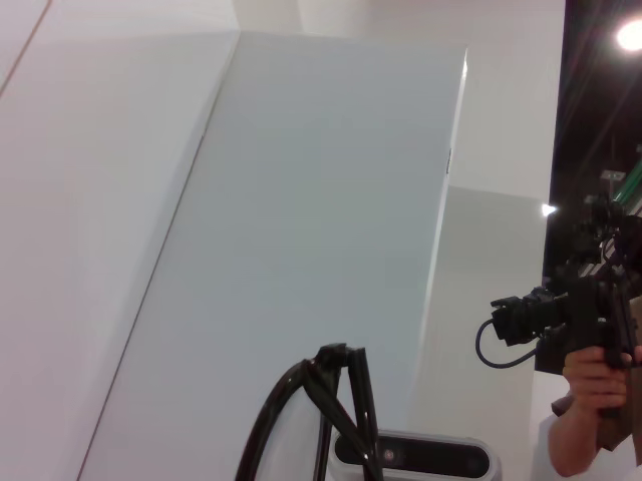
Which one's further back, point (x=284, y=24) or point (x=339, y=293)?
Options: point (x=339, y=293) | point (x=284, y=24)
point (x=284, y=24)
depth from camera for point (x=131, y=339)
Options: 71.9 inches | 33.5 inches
33.5 inches
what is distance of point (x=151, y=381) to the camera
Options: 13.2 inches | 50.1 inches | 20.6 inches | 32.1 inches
32.1 inches
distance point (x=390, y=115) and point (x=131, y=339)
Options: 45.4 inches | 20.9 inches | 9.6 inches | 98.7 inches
20.9 inches
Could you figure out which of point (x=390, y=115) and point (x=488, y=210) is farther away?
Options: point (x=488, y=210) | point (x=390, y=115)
point (x=488, y=210)
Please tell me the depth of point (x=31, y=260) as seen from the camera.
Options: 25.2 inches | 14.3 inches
25.2 inches
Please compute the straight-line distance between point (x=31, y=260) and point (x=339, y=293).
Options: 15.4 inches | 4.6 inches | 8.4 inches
15.4 inches
